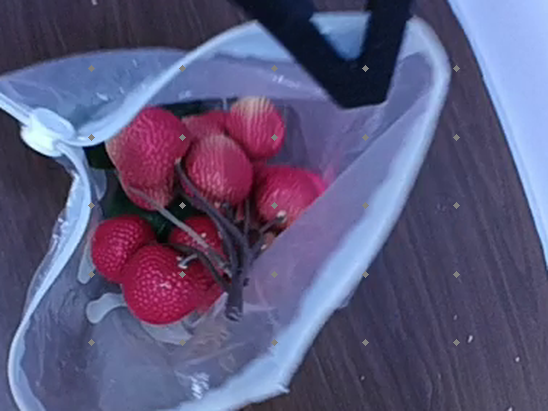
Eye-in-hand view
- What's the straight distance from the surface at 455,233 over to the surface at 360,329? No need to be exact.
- 0.15 m.
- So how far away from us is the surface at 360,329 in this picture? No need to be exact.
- 0.41 m.
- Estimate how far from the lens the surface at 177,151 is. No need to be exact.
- 0.23 m.
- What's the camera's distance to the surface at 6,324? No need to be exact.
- 0.30 m.
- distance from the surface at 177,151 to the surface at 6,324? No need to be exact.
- 0.19 m.
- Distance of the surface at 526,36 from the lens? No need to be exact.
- 0.50 m.
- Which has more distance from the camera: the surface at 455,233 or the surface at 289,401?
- The surface at 455,233.
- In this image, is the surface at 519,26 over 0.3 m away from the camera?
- Yes.
